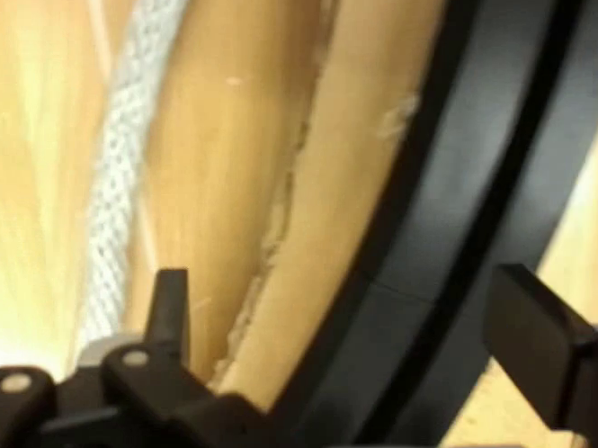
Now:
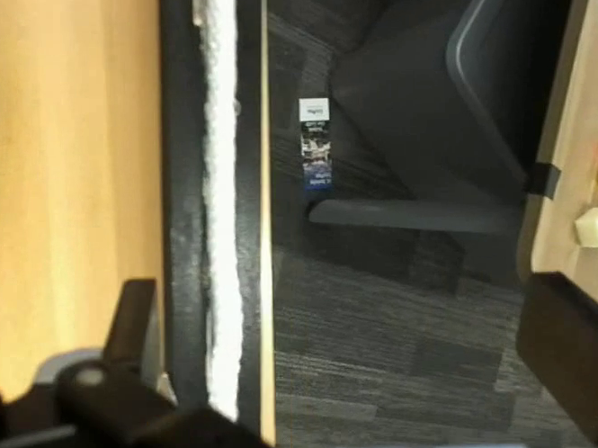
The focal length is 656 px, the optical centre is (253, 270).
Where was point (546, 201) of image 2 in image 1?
out of view
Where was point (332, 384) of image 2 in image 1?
out of view
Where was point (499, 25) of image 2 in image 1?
out of view
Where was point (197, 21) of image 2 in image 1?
out of view
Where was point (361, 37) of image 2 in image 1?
out of view
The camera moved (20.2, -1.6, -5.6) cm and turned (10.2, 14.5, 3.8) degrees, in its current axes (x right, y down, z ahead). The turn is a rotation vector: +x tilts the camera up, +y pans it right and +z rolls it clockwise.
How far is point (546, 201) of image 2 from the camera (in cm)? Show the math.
Same point in image 1: out of view, so can't triangulate
Depth: about 90.7 cm
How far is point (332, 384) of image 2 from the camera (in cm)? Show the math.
Same point in image 1: out of view, so can't triangulate
Depth: about 158.1 cm
